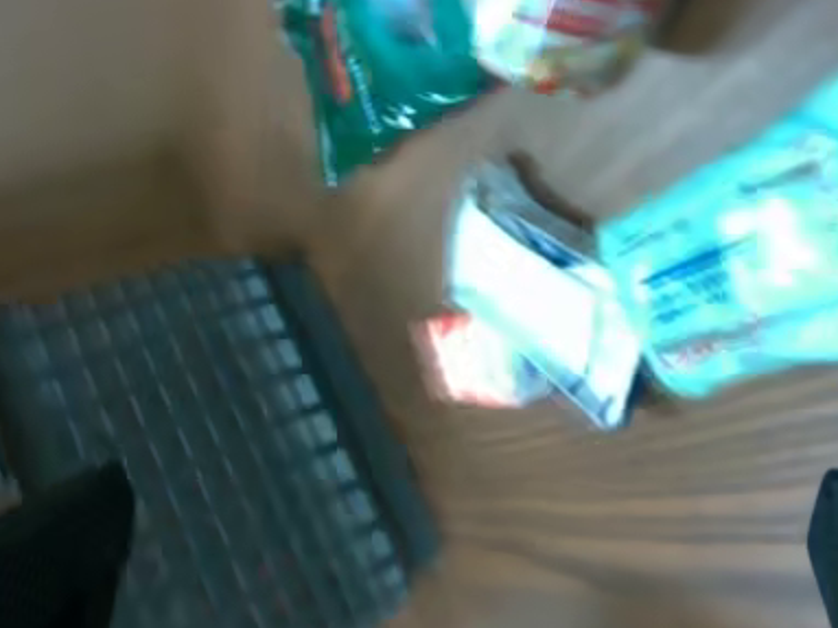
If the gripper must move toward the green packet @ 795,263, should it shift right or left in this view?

right

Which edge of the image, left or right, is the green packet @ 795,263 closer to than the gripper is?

right

